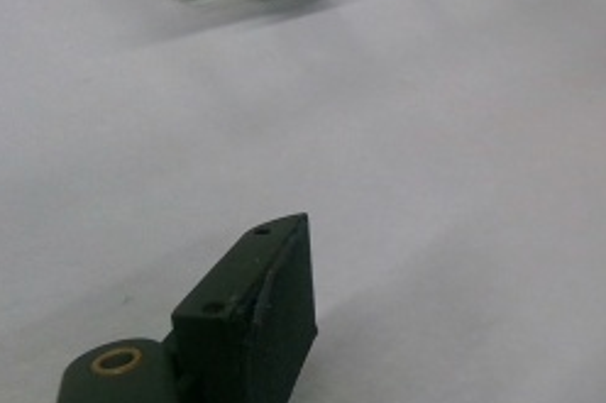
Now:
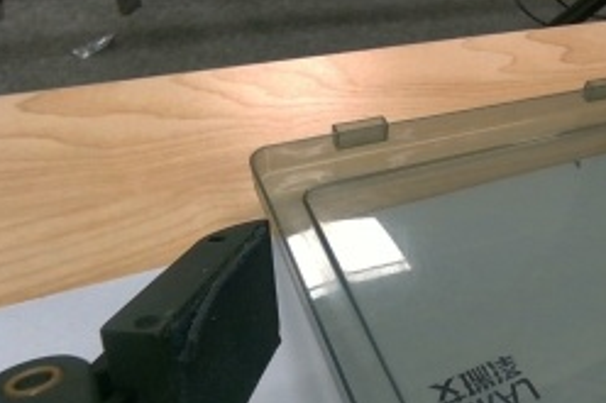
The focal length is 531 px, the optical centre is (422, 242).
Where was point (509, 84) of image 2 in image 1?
out of view
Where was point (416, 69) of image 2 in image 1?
out of view
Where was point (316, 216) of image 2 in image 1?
out of view
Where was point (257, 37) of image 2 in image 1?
out of view
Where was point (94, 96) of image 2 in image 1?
out of view
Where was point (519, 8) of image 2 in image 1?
out of view
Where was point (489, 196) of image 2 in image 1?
out of view
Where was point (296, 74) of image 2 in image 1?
out of view
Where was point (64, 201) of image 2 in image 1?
out of view
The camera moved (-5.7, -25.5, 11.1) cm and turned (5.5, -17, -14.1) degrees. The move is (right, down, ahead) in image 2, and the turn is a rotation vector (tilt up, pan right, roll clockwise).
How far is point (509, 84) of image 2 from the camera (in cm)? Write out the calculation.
Match in image 1: out of view, so can't triangulate
Depth ~ 26.3 cm
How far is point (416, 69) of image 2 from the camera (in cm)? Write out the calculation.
Match in image 1: out of view, so can't triangulate
Depth ~ 25.3 cm
